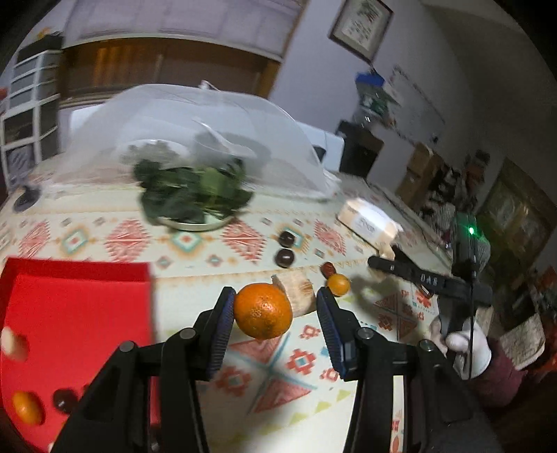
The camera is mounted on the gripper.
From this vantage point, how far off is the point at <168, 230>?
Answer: 11.7 in
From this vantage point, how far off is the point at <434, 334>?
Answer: 8.1 in
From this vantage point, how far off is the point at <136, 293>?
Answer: 7.9 in
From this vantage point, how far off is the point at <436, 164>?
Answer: 85.8 in
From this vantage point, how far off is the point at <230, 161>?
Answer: 15.2 in
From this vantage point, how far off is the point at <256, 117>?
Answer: 18.4 in
